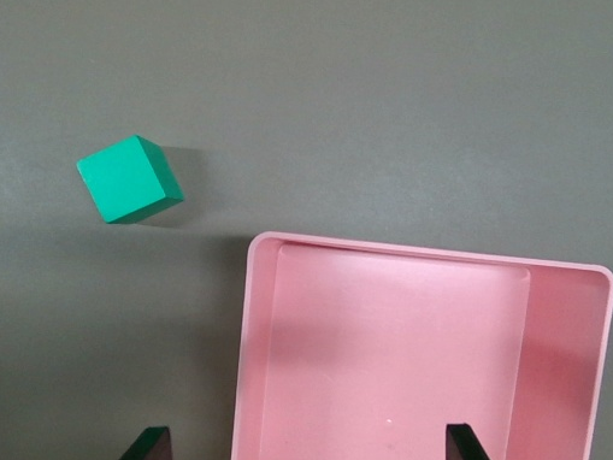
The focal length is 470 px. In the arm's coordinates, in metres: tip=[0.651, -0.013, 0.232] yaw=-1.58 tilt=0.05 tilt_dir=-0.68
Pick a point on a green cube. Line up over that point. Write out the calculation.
Green cube: at (129, 180)
Going straight down, the gripper lands at: (315, 312)
Gap right in the picture ≈ -0.131 m
Gap up in the picture ≈ 0.109 m
Picture right, in the arm's axes = (cos(yaw), sin(yaw)) = (cos(-1.58), sin(-1.58)) = (-0.009, -1.000)
Picture up, in the arm's axes = (-sin(yaw), cos(yaw)) = (1.000, -0.009)
Move = gap right × picture right + gap up × picture up = -0.131 × (-0.009, -1.000) + 0.109 × (1.000, -0.009) = (0.110, 0.130) m
New position = tip + move = (0.651, -0.013) + (0.110, 0.130) = (0.761, 0.117) m
Distance to move = √(0.110² + 0.130²) = 0.170 m
Lined up before moving (within 0.02 m)? 0.170 ≥ 0.02, so no
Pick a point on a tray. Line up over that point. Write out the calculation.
Tray: at (577, 369)
Going straight down, the gripper lands at: (315, 312)
Gap right in the picture ≈ 0.186 m
Gap up in the picture ≈ -0.032 m
Picture right, in the arm's axes = (cos(yaw), sin(yaw)) = (cos(-1.58), sin(-1.58)) = (-0.009, -1.000)
Picture up, in the arm's axes = (-sin(yaw), cos(yaw)) = (1.000, -0.009)
Move = gap right × picture right + gap up × picture up = 0.186 × (-0.009, -1.000) + (-0.032) × (1.000, -0.009) = (-0.034, -0.186) m
New position = tip + move = (0.651, -0.013) + (-0.034, -0.186) = (0.617, -0.199) m
Distance to move = √((-0.034)² + (-0.186)²) = 0.189 m
Lined up before moving (within 0.02 m)? 0.189 ≥ 0.02, so no
